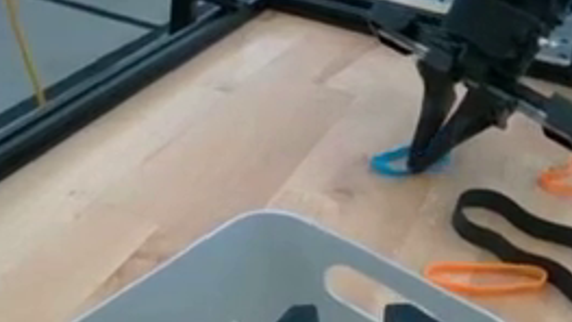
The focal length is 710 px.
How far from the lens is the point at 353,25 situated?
2.544ft

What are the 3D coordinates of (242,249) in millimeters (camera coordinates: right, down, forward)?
(-20, 40, 319)

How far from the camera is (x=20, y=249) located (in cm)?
39.8

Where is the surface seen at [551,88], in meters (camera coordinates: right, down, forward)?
(0.264, -0.072, 0.707)

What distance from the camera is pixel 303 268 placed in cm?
32.3

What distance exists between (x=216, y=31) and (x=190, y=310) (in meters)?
0.443

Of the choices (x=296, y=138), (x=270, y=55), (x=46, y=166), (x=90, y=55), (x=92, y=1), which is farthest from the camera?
(x=92, y=1)

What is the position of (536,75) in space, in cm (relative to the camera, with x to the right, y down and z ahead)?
(25.4, -8.7, 72.2)

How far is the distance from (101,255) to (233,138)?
16.8cm

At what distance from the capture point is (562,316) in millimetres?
405

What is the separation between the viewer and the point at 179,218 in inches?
17.41

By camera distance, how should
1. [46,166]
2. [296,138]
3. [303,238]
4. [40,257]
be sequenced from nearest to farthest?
[303,238] < [40,257] < [46,166] < [296,138]

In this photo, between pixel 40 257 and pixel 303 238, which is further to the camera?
pixel 40 257

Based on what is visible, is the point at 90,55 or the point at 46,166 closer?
the point at 46,166

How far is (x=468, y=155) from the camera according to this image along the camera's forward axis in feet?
1.841

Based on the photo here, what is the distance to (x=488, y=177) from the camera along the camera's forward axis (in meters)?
0.537

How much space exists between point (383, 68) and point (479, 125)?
191mm

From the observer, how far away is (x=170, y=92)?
1.945 feet

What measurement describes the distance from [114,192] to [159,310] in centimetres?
18.7

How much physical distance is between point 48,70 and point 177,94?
2092mm

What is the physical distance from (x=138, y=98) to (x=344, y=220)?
0.216m

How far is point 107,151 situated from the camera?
0.501 m

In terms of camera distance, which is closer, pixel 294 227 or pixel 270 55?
pixel 294 227
